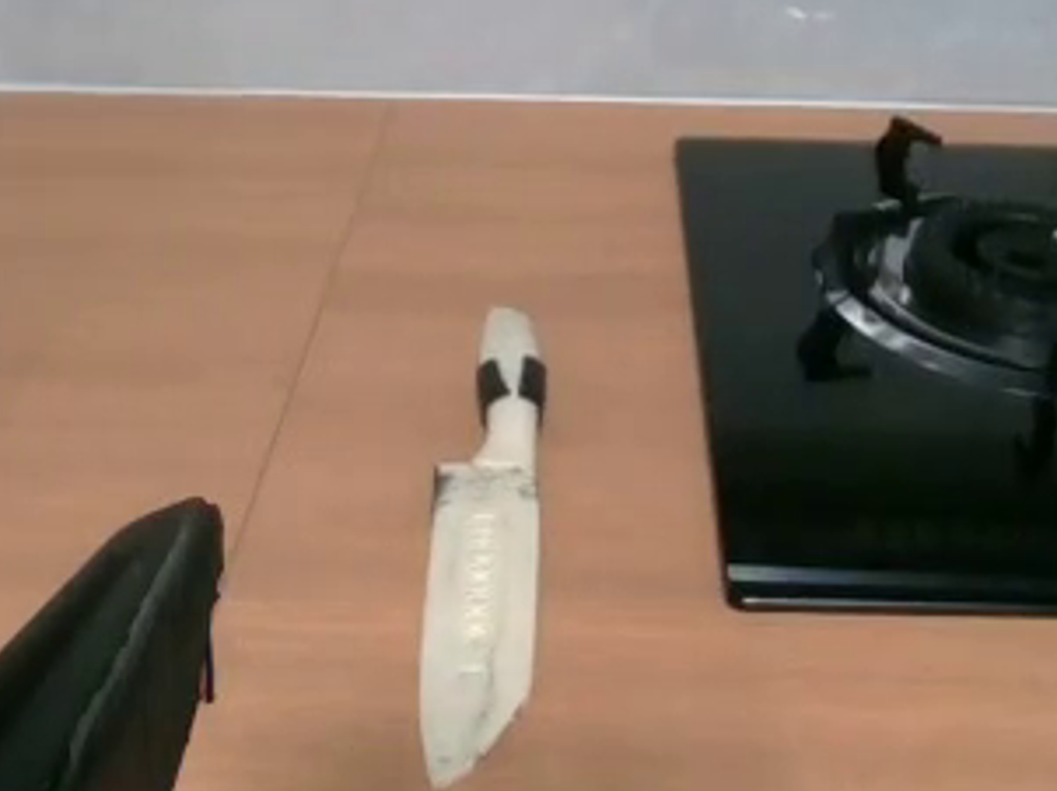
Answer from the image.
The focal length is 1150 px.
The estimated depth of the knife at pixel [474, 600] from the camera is 44.1 cm.
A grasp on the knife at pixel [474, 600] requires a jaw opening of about 4.4 cm.
